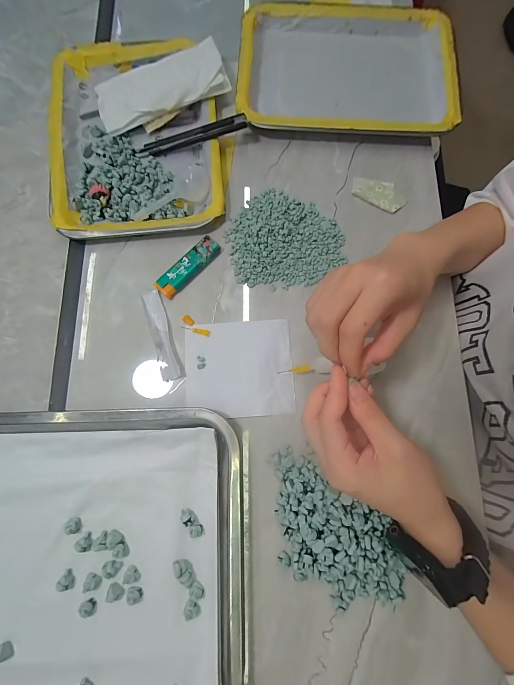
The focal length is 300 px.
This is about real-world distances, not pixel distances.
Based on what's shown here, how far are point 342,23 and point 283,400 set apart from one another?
1.658ft

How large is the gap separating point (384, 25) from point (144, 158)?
14.63 inches

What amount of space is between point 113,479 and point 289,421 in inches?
6.89

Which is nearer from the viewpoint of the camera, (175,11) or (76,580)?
(76,580)

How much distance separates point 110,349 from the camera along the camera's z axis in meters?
0.314

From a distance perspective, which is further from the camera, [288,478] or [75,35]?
[75,35]

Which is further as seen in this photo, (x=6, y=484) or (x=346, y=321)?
(x=6, y=484)

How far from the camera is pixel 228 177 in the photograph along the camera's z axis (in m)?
0.362

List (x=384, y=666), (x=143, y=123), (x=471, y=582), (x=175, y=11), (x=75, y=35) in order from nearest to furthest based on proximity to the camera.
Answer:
(x=471, y=582) → (x=384, y=666) → (x=143, y=123) → (x=75, y=35) → (x=175, y=11)

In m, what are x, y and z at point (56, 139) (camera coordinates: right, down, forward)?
(-0.234, -0.237, 0.353)

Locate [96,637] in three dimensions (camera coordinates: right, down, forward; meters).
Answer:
(-0.140, 0.257, 0.263)

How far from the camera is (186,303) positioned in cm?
32.3

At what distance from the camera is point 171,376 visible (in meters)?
0.307

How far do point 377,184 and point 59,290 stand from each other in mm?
382

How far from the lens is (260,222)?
0.331 m

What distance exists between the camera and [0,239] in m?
0.348

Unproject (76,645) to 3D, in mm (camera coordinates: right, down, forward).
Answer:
(-156, 263, 263)

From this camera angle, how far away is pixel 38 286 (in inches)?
13.06

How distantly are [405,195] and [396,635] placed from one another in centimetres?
44.0

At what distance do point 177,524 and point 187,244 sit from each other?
28.6 cm

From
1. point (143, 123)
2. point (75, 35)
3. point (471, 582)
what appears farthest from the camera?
point (75, 35)

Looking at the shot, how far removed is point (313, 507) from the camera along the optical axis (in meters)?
0.269

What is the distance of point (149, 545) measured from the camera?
0.278 metres
